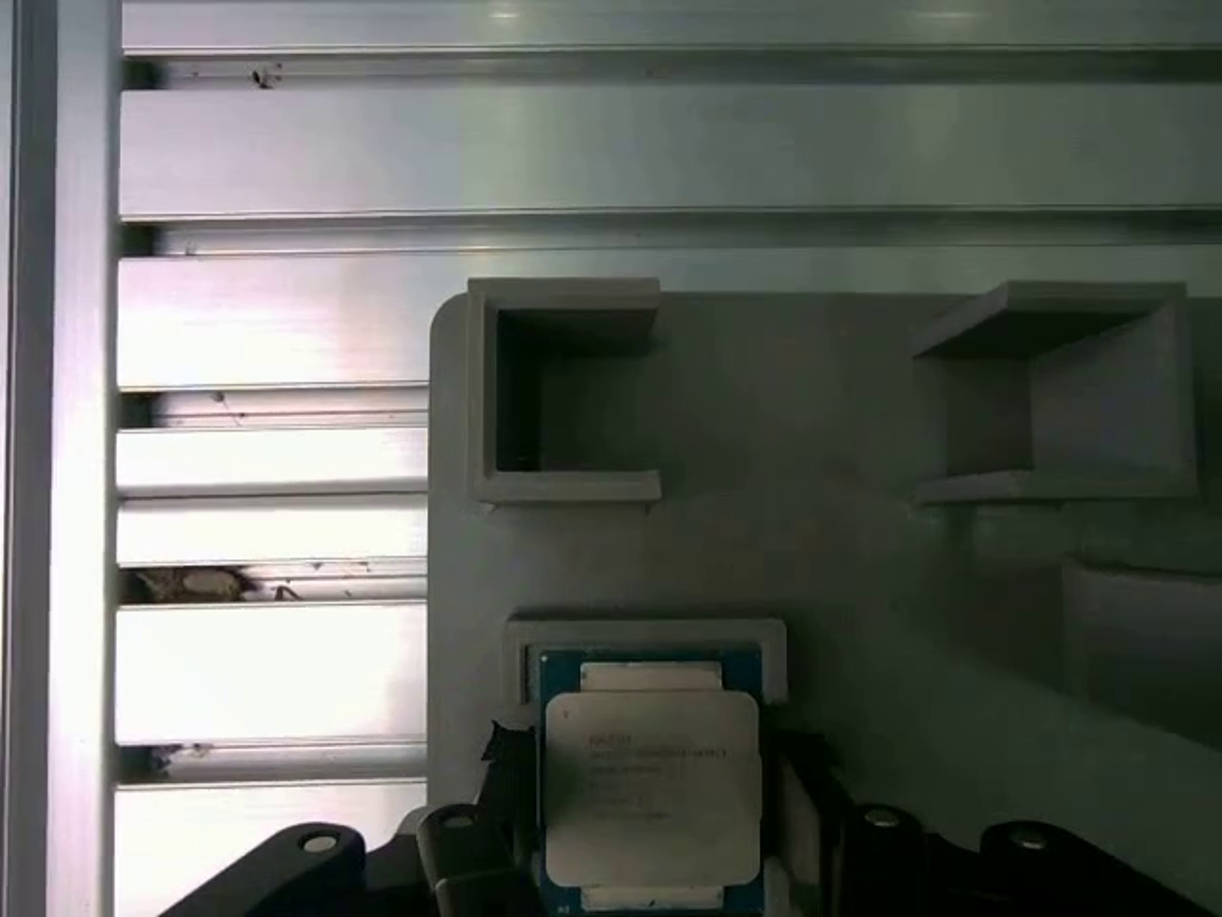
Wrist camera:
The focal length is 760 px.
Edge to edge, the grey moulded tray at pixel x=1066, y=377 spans 0.05 m.
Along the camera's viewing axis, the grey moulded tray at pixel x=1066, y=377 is 0.16 m out.
